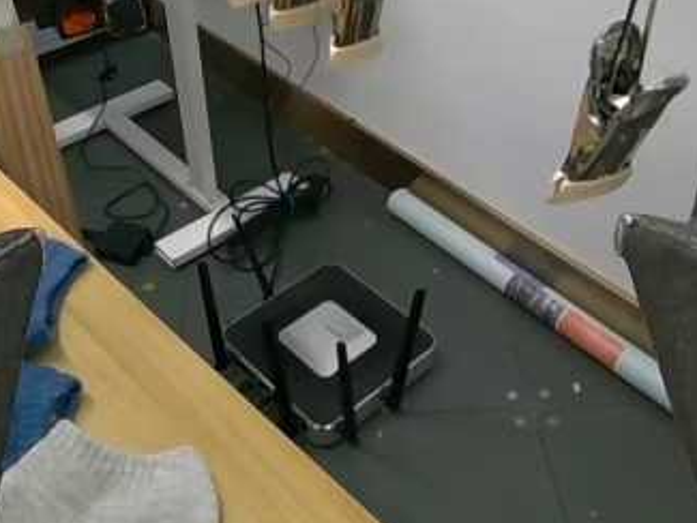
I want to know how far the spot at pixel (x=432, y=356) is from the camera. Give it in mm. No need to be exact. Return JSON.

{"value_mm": 1203}

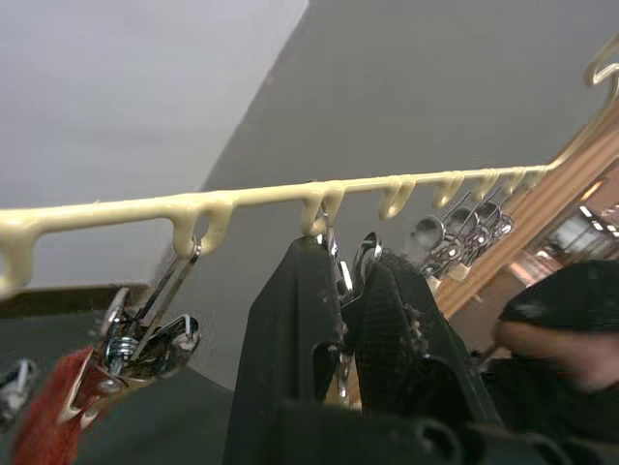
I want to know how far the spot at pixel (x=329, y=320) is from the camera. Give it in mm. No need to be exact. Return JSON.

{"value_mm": 67}

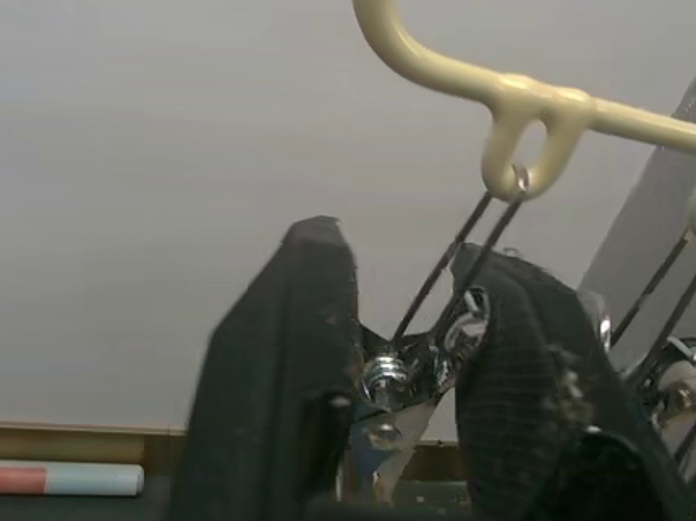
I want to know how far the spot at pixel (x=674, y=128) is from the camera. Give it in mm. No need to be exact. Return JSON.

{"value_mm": 122}

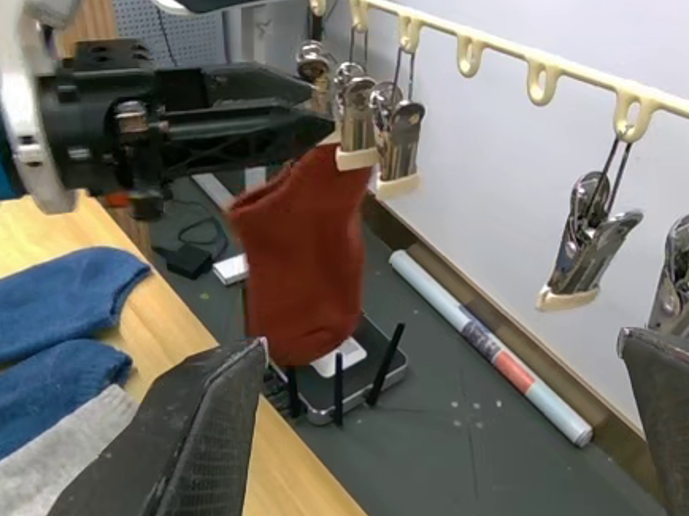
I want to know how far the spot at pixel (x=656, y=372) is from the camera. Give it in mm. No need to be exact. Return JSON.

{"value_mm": 90}

